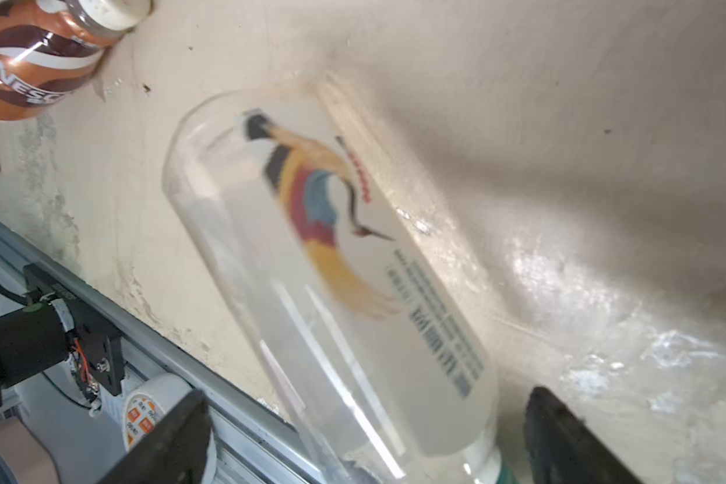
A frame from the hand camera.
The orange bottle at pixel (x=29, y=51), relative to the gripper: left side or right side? It's left for the orange bottle at pixel (x=29, y=51).
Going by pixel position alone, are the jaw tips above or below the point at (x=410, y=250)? The jaw tips appear below the point at (x=410, y=250) in the image.
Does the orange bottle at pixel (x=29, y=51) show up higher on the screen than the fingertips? Yes.
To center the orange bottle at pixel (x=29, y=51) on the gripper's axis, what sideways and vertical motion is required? Move 188 mm to the left and 54 mm up.
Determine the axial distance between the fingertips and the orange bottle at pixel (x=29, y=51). Close to 173 mm.
